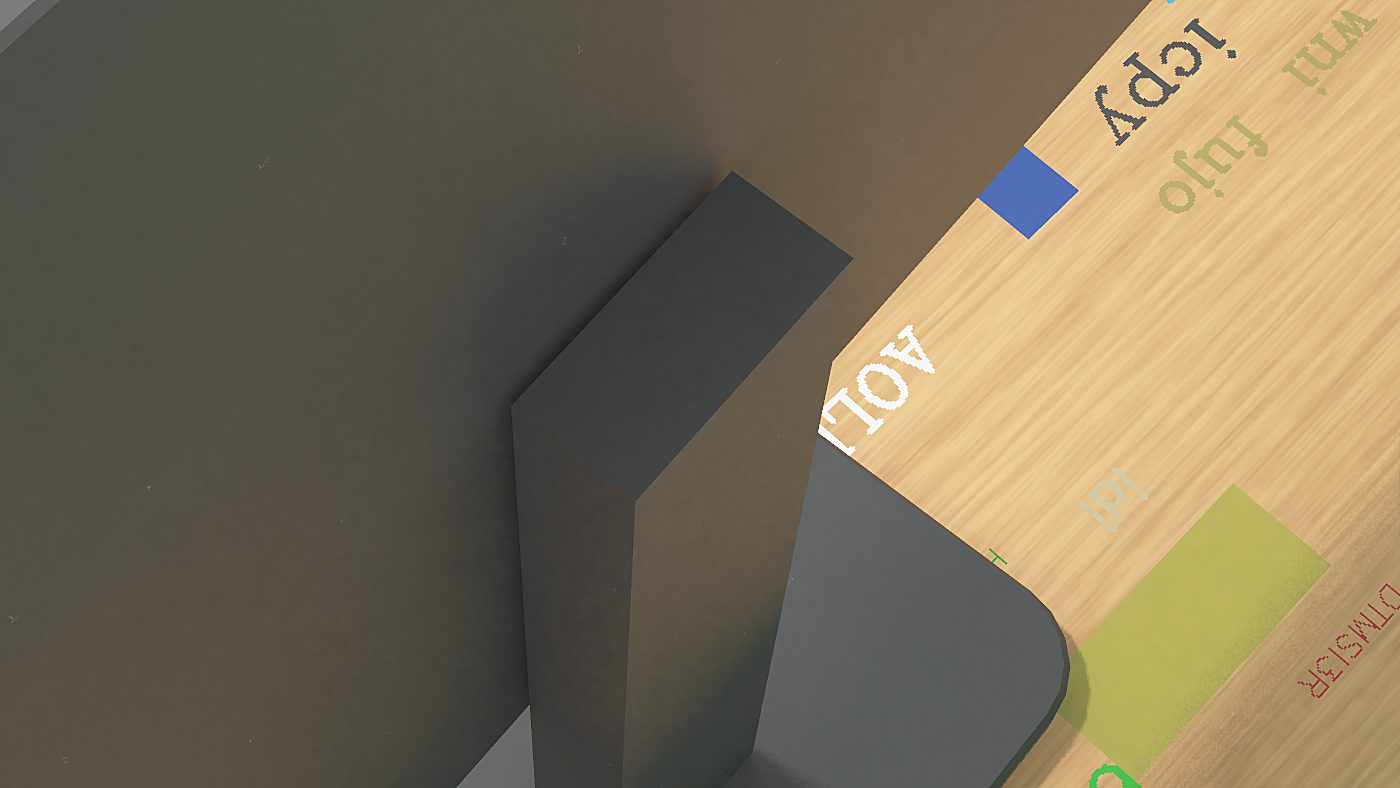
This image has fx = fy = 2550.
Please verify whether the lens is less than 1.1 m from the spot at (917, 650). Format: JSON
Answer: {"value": true}
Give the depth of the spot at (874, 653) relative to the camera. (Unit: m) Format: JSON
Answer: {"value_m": 0.666}
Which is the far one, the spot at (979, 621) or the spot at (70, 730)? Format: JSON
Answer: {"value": "spot at (979, 621)"}
